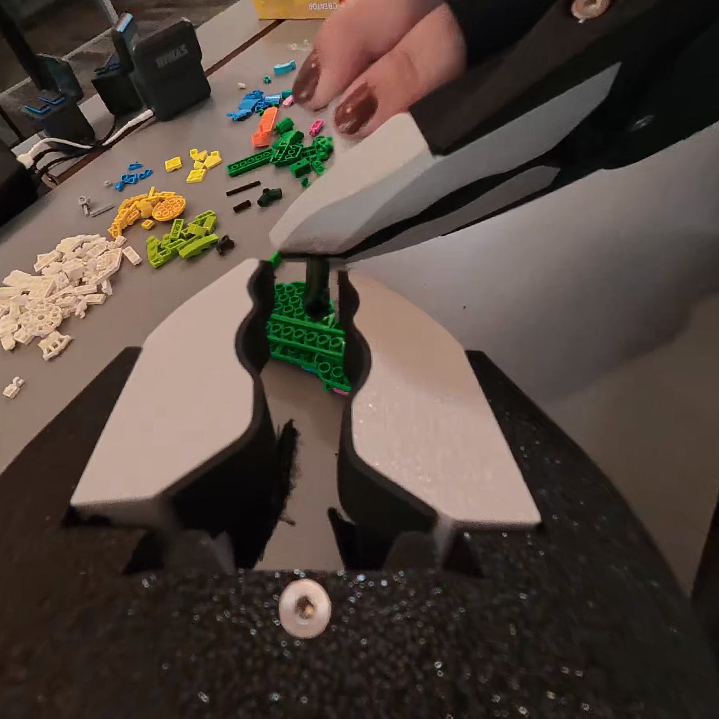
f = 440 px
Operator: Guess how far the green brick assembly at (303, 334) is from the lens.
Robot: 24.8 cm.
Operator: I need to know which is nearer the camera, the grey table at (540, 320) or point (148, 210).
Robot: The grey table at (540, 320).
Operator: Estimate the distance between the camera and point (176, 85).
Robot: 43.7 cm.
Operator: How far away does point (505, 82) sit from the point where this was shot?
Robot: 8.8 cm.
